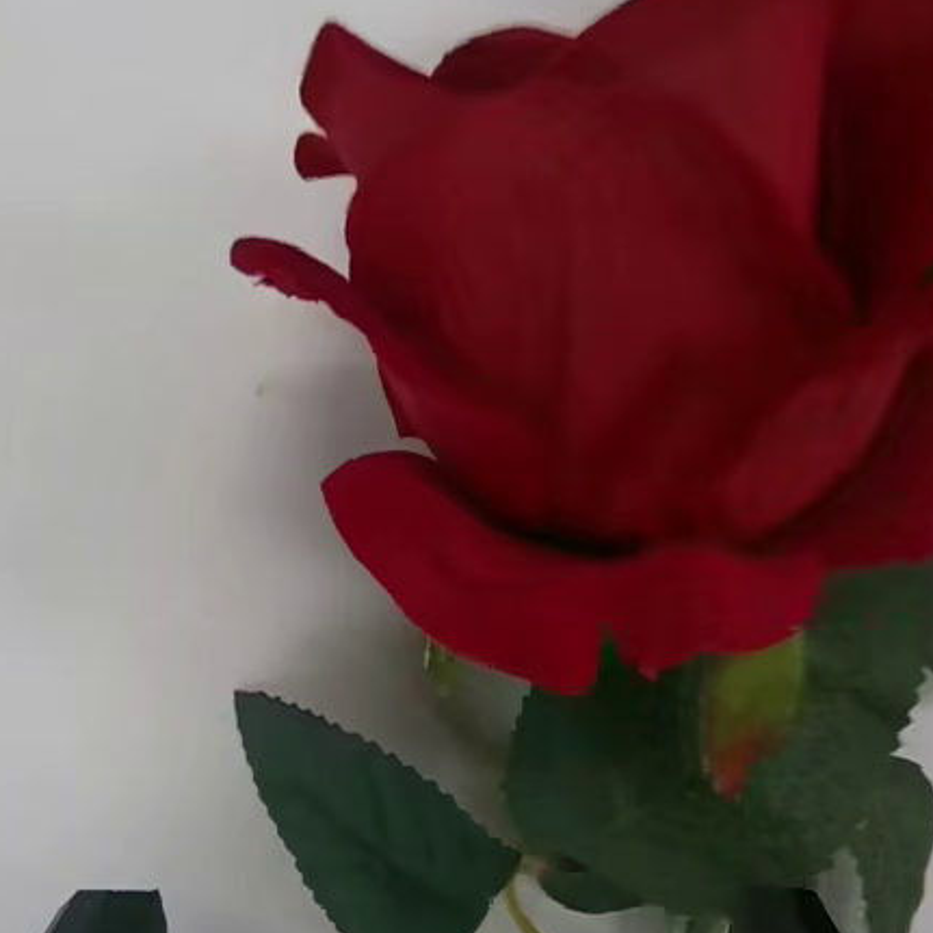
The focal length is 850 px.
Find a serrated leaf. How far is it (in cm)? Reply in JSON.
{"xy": [390, 860], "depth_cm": 14.0}
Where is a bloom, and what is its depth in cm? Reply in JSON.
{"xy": [628, 334], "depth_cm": 7.6}
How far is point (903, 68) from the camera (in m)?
0.071
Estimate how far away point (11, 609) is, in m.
0.137
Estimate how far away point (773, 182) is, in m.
0.069
